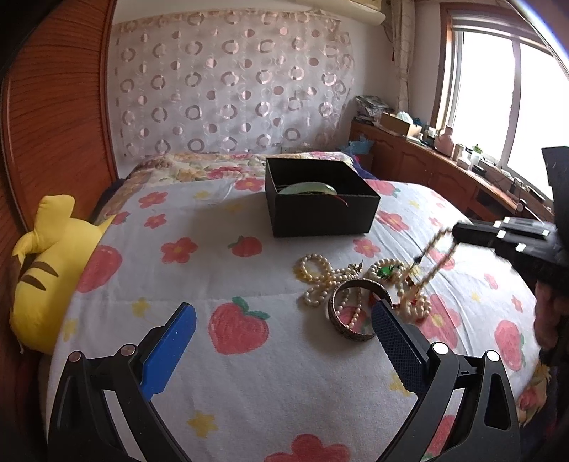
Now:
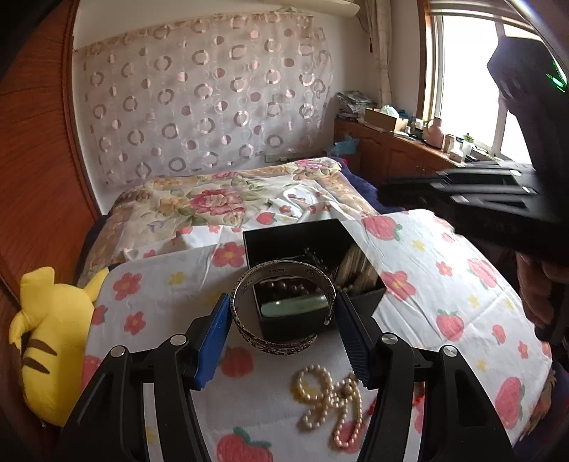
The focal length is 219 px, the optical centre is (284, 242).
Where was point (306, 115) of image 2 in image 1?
[324, 113]
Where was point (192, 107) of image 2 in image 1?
[217, 92]
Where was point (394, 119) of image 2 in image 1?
[407, 125]
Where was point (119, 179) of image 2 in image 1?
[138, 153]
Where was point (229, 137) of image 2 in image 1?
[249, 125]
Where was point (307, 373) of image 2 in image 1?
[310, 260]
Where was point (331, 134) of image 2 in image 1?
[347, 134]
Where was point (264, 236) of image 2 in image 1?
[282, 167]
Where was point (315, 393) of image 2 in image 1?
[316, 275]
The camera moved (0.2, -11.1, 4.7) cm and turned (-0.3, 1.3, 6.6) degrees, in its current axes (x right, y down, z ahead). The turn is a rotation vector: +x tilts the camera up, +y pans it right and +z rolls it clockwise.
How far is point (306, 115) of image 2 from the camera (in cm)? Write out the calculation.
In image 1: (324, 113)
Lens distortion: too large to triangulate
Depth ≈ 181.1 cm
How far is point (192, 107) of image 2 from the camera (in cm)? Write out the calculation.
In image 1: (217, 92)
Lens distortion: too large to triangulate
Depth ≈ 145.9 cm
